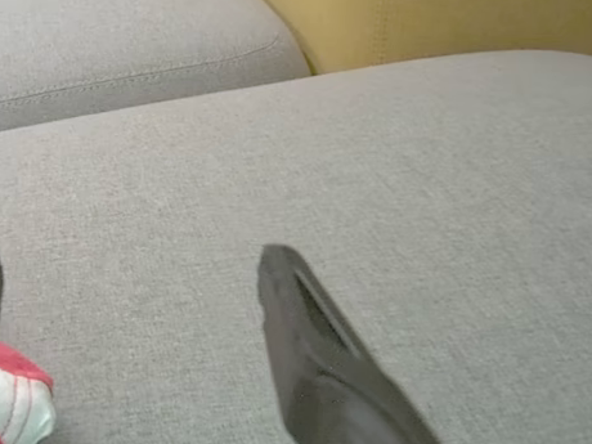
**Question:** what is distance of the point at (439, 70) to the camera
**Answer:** 492 millimeters

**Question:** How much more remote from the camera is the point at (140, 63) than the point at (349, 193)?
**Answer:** 242 millimeters

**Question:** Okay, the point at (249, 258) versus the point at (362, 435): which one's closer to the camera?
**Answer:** the point at (362, 435)

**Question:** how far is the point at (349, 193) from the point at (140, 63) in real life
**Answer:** 326 millimeters

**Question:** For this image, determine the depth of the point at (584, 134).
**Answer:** 400 millimeters

